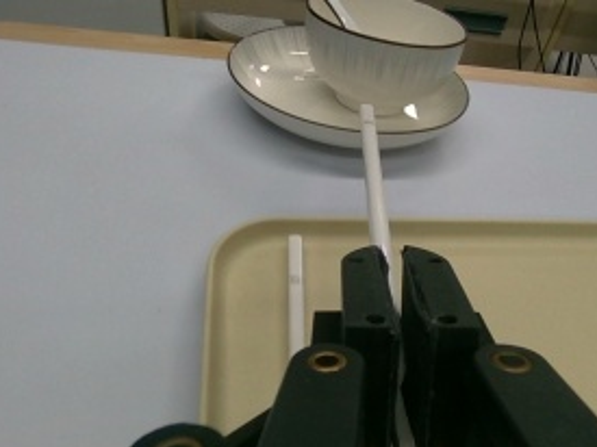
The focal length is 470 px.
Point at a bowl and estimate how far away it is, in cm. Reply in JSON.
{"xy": [385, 64], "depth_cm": 29.6}
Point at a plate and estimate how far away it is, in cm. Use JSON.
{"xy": [283, 90], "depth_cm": 36.2}
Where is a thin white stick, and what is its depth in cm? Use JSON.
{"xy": [296, 246], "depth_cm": 23.6}
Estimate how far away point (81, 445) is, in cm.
16.0
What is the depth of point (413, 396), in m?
0.085
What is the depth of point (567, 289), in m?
0.255
